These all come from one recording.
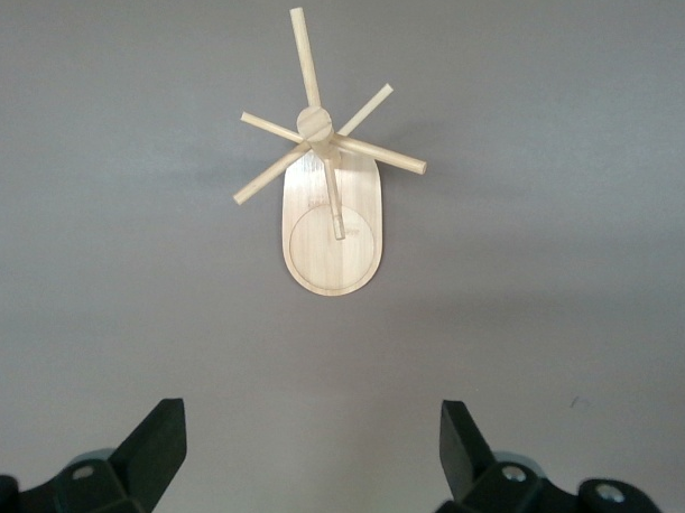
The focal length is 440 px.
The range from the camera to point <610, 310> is 61.7 centimetres.
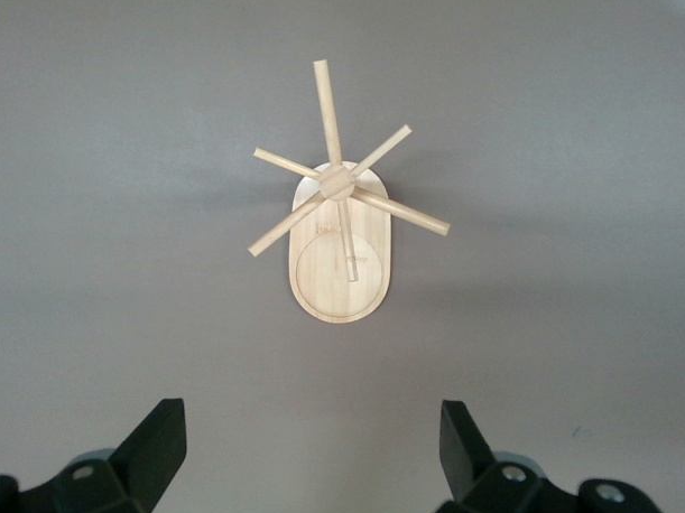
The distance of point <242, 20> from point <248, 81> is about 7.4 centimetres.
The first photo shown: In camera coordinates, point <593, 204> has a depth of 59.9 centimetres.
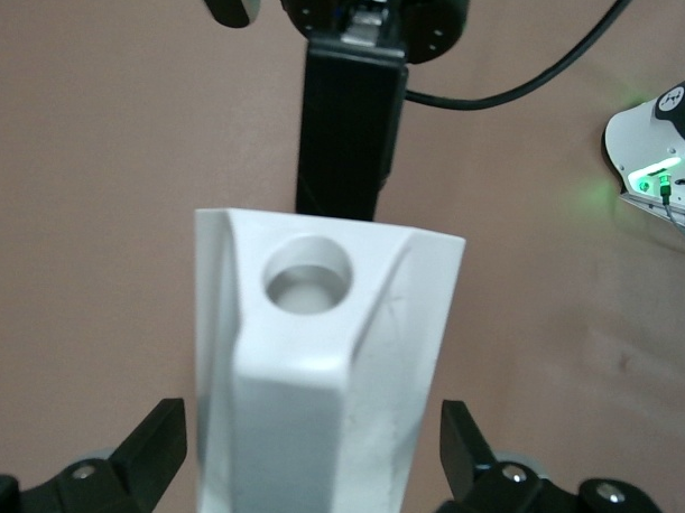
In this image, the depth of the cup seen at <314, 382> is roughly 10.1 centimetres.
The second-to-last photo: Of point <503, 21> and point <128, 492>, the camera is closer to point <128, 492>.
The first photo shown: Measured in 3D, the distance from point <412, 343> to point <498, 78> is 38.2 centimetres.
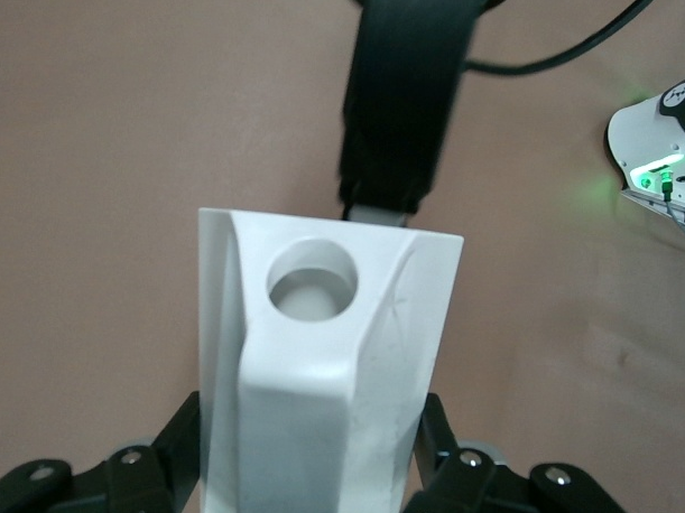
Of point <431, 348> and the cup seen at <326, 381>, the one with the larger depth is point <431, 348>.
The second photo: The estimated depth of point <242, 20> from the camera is 55.5 centimetres.
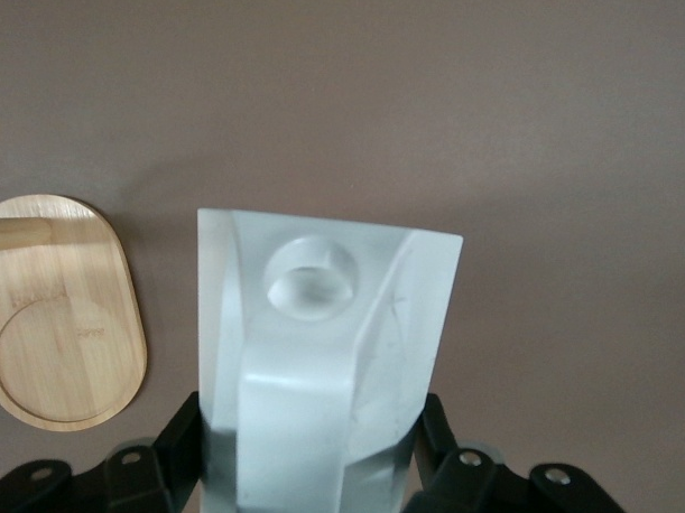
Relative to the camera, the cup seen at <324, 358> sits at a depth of 10.7 centimetres.
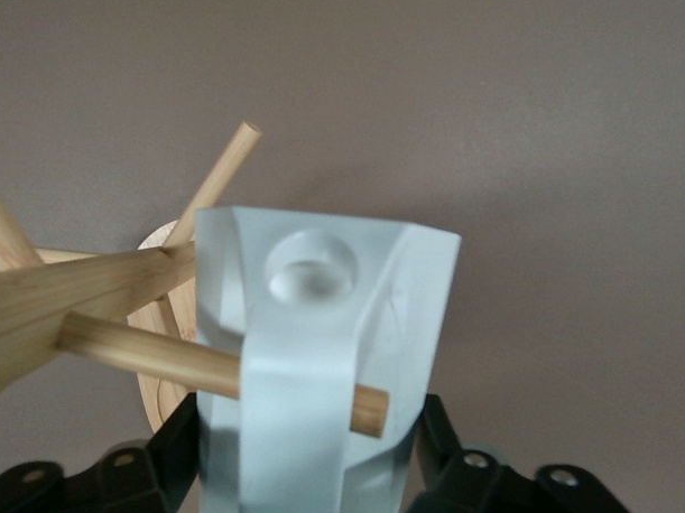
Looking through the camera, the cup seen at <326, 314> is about 11.3 centimetres away.
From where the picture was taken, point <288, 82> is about 35.4 centimetres away.
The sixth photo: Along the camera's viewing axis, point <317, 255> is 12.2 centimetres out.
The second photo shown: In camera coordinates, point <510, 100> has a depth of 56.6 centimetres.
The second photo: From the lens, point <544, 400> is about 62.8 centimetres away.
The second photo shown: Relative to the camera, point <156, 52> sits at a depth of 56.2 centimetres.
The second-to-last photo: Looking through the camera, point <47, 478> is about 10.0 centimetres away.
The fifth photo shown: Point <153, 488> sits 9.3 centimetres from the camera.
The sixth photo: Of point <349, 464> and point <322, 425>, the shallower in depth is point <322, 425>.
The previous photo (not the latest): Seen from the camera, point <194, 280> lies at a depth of 41.4 centimetres.
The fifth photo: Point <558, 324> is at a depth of 48.5 centimetres.
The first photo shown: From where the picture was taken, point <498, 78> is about 58.0 centimetres away.
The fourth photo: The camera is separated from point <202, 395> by 13.2 centimetres.
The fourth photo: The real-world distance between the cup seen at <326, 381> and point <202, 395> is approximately 5.1 centimetres.
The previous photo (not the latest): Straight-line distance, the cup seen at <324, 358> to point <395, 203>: 34.7 centimetres.
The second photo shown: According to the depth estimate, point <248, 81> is 56.6 centimetres from the camera.
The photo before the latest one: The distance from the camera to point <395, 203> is 44.0 centimetres.
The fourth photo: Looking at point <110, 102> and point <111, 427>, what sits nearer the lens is point <111, 427>.
